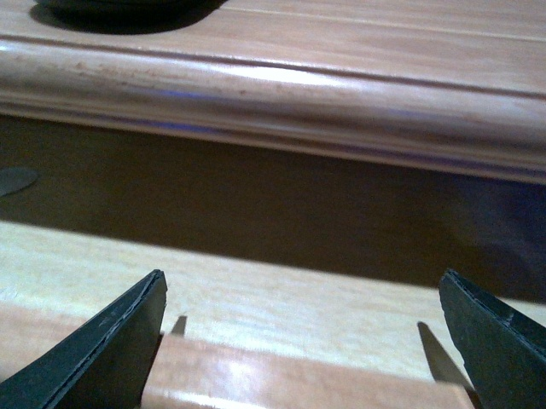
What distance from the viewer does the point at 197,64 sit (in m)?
0.09

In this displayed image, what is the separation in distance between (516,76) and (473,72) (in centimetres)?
1.2

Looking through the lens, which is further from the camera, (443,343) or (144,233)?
(144,233)

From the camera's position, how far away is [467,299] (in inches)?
3.54

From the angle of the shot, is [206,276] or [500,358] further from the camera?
[206,276]

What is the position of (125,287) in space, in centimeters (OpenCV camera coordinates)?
(-5.8, 3.1, 13.3)

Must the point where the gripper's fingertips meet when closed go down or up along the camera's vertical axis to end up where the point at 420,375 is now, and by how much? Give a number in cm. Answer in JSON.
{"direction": "down", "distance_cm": 3.3}

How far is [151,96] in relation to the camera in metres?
0.10

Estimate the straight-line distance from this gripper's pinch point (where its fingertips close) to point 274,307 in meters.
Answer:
0.03

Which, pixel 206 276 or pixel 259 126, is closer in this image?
pixel 259 126

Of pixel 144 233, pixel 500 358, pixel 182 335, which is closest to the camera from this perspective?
pixel 500 358

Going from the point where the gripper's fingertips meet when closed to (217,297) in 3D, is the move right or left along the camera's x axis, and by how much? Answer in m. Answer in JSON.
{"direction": "left", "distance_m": 0.030}

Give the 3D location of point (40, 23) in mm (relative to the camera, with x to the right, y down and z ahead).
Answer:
(-75, -59, 108)

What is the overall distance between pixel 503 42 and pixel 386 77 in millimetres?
62

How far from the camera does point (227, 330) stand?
122mm

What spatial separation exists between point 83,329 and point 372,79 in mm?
93

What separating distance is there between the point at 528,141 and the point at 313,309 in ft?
0.28

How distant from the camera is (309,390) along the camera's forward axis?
0.288ft

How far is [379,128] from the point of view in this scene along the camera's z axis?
9.0 cm

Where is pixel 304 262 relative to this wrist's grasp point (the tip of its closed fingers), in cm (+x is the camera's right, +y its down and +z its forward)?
(0.6, 0.1, 4.5)

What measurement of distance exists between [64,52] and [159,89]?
30 millimetres

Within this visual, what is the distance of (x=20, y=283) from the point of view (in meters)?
0.13

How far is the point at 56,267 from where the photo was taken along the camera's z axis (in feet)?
0.45

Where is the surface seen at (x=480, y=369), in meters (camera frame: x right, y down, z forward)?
(0.053, 0.041, 0.087)

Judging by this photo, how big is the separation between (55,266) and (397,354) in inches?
5.38

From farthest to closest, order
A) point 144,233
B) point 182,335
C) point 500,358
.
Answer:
point 144,233 > point 182,335 > point 500,358

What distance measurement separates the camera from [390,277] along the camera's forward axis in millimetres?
141
